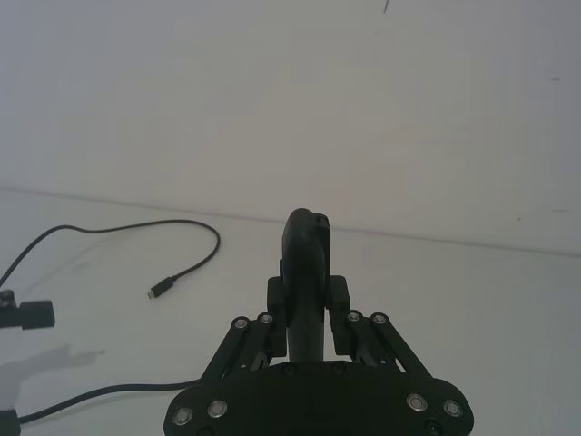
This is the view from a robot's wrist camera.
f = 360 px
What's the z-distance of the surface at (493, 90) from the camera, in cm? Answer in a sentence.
The z-distance from the camera to the surface at (493, 90) is 46.1 centimetres.
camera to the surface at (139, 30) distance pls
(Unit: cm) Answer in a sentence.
From where the picture was taken, the surface at (139, 30) is about 52.5 centimetres away.
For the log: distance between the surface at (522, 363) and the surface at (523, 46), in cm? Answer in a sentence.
The surface at (522, 363) and the surface at (523, 46) sit about 37.4 centimetres from each other.
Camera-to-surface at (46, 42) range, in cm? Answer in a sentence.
The z-distance from the camera to the surface at (46, 42) is 56.2 centimetres.
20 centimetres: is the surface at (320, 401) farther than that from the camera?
No.
